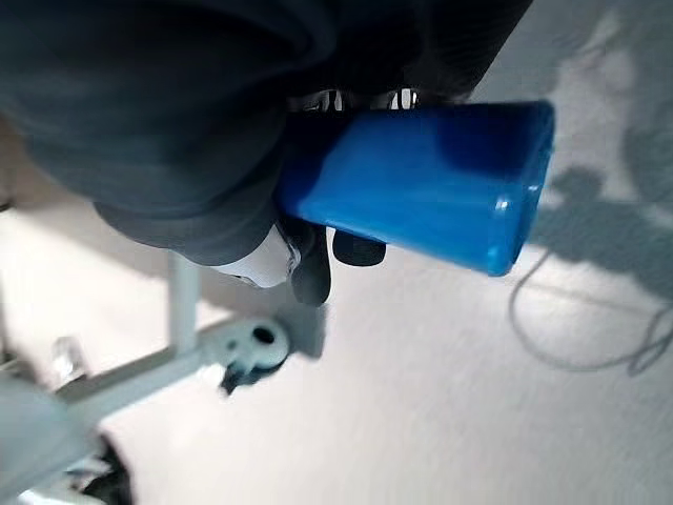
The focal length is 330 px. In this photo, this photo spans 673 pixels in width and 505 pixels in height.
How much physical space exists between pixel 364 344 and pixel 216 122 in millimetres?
472

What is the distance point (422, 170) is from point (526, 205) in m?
0.021

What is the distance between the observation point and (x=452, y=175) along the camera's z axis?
0.218 feet

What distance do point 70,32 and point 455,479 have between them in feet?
1.890

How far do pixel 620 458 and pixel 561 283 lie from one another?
211 millimetres

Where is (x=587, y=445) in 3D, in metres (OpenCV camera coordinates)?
(0.313, 0.208, 0.389)

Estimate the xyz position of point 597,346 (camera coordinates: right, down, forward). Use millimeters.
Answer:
(309, 87, 370)

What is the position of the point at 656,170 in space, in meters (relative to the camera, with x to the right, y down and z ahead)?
(0.331, -0.096, 0.324)

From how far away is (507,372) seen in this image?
416 millimetres

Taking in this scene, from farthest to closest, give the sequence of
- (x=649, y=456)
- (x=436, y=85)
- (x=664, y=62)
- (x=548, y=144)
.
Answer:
(x=649, y=456)
(x=664, y=62)
(x=436, y=85)
(x=548, y=144)

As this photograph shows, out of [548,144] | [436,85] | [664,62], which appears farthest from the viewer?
[664,62]

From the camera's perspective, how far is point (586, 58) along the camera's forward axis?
13.21 inches

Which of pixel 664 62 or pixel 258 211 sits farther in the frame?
pixel 664 62

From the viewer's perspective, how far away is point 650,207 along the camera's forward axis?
331 millimetres

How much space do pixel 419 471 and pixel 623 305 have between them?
1.120ft

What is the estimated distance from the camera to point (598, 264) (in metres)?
0.359

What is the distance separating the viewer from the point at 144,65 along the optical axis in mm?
41

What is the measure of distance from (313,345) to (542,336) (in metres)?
0.315

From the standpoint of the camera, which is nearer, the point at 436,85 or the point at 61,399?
the point at 436,85

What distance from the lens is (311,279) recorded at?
5.23 inches

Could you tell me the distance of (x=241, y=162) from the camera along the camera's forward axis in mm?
63

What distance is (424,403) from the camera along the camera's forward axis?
468 mm

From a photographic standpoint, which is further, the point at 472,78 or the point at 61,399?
the point at 61,399
